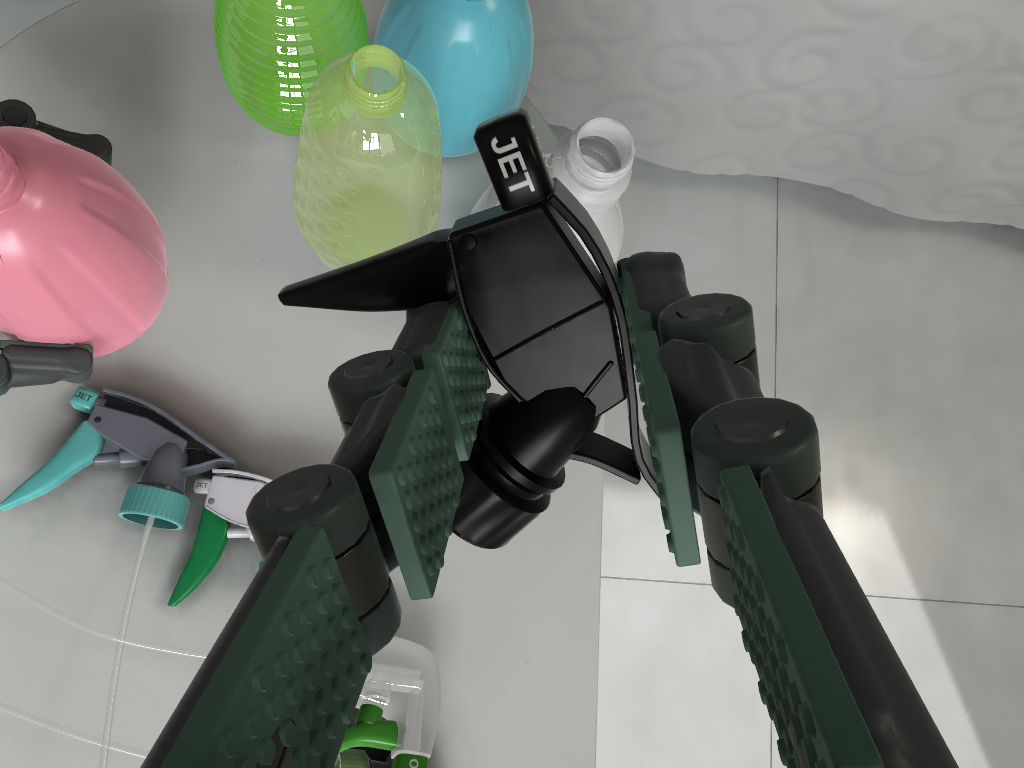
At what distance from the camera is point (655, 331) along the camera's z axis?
0.153m

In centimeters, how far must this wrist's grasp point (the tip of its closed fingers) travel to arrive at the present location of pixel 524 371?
1.3

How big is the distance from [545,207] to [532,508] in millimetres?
67

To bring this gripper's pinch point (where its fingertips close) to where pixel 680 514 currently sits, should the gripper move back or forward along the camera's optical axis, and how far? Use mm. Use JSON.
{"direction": "back", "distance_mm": 49}

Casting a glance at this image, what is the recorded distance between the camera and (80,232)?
1.037ft

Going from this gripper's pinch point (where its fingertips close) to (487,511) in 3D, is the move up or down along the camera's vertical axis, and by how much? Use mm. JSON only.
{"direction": "down", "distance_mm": 32}

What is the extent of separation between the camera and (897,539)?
97.4 cm

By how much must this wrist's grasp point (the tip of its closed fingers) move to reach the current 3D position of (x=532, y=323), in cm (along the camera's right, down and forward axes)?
(-0.3, -0.9, 0.7)

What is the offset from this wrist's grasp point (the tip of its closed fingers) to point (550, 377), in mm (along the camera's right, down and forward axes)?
(1, 2, 12)

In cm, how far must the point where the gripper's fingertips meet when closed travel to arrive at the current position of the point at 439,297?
2.7

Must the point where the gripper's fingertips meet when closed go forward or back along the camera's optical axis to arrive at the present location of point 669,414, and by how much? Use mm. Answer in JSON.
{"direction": "back", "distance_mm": 52}

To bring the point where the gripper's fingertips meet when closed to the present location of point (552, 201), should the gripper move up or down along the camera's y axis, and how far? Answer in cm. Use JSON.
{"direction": "up", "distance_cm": 3.1}

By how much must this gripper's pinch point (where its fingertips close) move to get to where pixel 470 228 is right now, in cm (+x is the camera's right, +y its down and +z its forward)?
(-1.5, -2.7, -0.1)

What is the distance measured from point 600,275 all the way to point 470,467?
0.163 feet

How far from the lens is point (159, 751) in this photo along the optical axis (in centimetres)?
8.2

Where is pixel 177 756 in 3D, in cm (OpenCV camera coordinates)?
(-3.2, 3.5, 8.1)

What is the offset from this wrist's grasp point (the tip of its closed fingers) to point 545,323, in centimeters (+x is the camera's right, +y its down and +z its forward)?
(0.0, -0.9, 0.7)

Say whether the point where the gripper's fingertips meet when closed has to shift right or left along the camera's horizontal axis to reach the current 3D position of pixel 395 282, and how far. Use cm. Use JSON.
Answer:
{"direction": "left", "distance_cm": 3.1}

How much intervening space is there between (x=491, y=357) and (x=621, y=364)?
0.028 meters

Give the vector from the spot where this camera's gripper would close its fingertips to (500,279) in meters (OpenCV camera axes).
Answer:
(-0.010, -0.017, 0.003)
